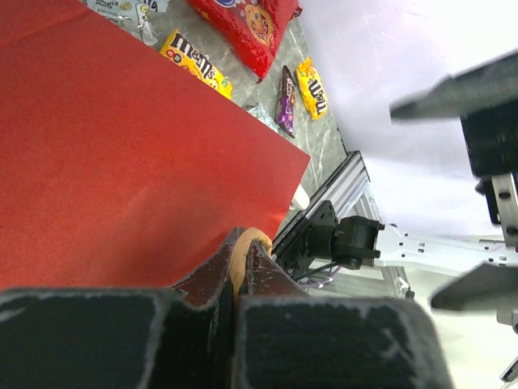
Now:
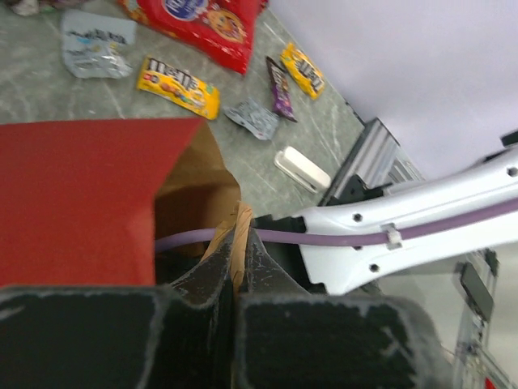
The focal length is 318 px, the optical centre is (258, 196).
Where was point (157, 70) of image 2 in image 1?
[181, 48]
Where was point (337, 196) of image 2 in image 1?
[307, 217]
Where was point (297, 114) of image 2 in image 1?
[295, 129]
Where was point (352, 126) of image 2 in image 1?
[337, 154]
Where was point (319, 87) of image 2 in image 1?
[322, 109]
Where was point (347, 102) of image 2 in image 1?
[338, 128]
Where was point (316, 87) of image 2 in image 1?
[320, 109]
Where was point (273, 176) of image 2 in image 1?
hidden
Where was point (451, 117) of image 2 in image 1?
[422, 172]
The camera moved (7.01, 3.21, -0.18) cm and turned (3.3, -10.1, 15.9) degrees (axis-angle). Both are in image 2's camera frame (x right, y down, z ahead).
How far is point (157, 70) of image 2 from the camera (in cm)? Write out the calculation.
In image 1: (181, 48)
Lens distortion: small
Without the rotation = (181, 48) rotated by (-3.3, 10.1, -15.9) degrees = (206, 92)
Parallax in x = 206 - 157 = 49 px
Pixels from centre = 206 - 258 = -52 px
Depth = (focal length × move right - pixels from centre × move ahead) / parallax = (318 × 7.01 - (-52) × (-0.18)) / 49 = (2229.18 - 9.36) / 49 = 2219.82 / 49 = 45.3 cm
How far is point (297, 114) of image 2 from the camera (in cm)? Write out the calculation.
In image 1: (295, 129)
Lens distortion: small
Without the rotation = (295, 129) rotated by (-3.3, 10.1, -15.9) degrees = (334, 130)
Parallax in x = 334 - 297 = 37 px
Pixels from centre = 334 - 258 = 76 px
Depth = (focal length × move right - pixels from centre × move ahead) / parallax = (318 × 7.01 - 76 × (-0.18)) / 37 = (2229.18 - (-13.68)) / 37 = 2242.86 / 37 = 60.6 cm
